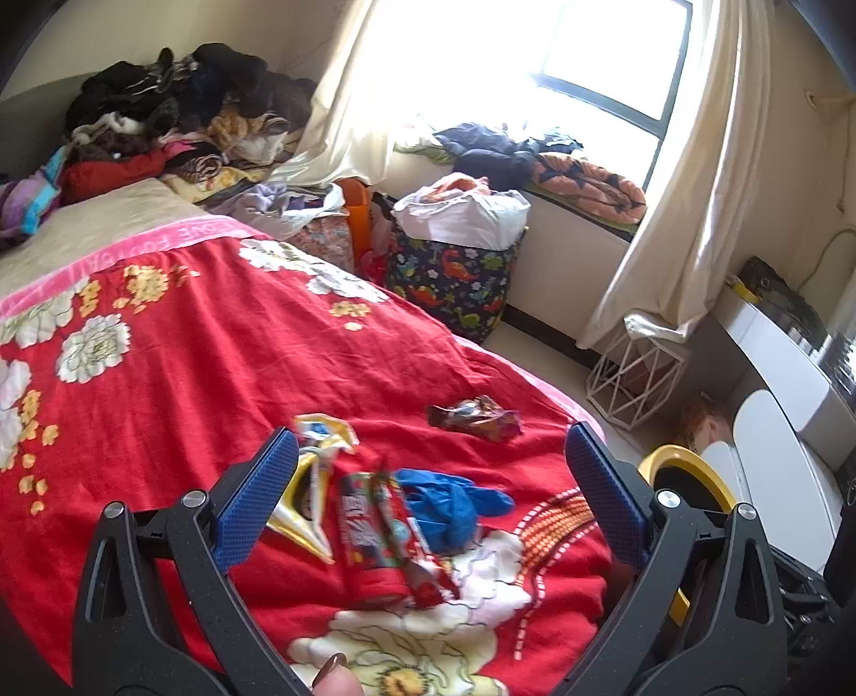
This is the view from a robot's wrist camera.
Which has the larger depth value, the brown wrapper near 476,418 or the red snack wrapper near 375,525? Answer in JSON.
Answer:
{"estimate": "brown wrapper"}
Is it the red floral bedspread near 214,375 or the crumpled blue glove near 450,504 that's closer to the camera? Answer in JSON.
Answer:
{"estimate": "crumpled blue glove"}
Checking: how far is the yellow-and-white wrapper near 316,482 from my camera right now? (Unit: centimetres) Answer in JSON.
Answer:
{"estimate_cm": 19}
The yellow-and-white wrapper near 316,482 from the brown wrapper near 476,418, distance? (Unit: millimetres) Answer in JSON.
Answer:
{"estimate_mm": 165}
